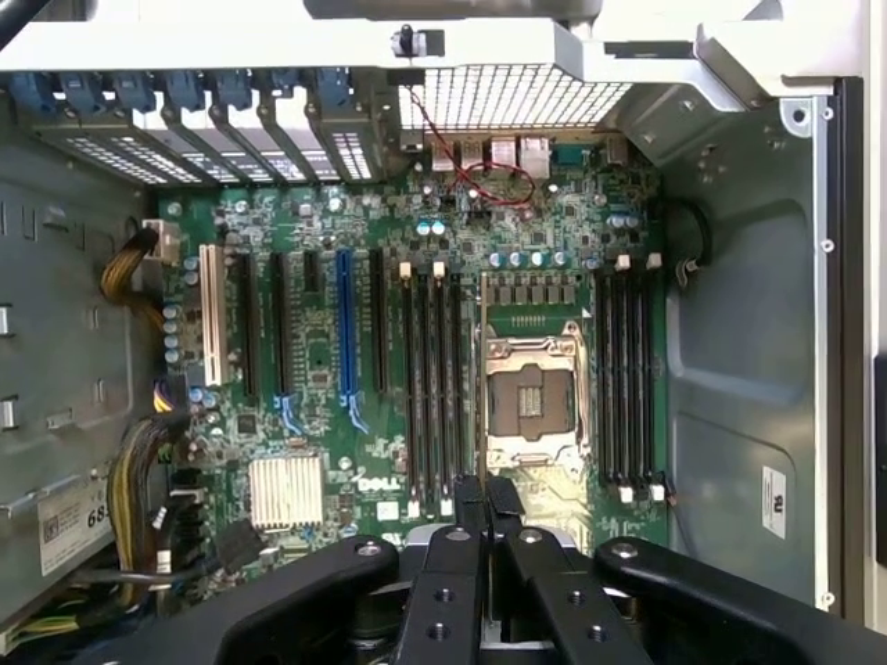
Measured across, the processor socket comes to 3 inches.
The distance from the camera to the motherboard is 13 inches.
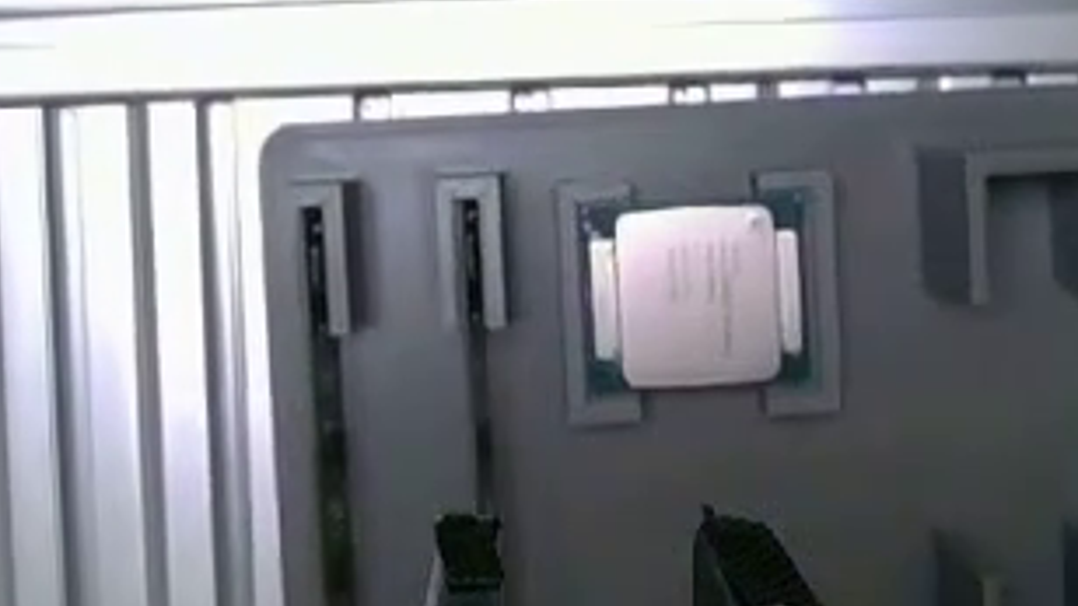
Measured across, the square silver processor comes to 2 inches.
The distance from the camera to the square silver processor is 13 inches.
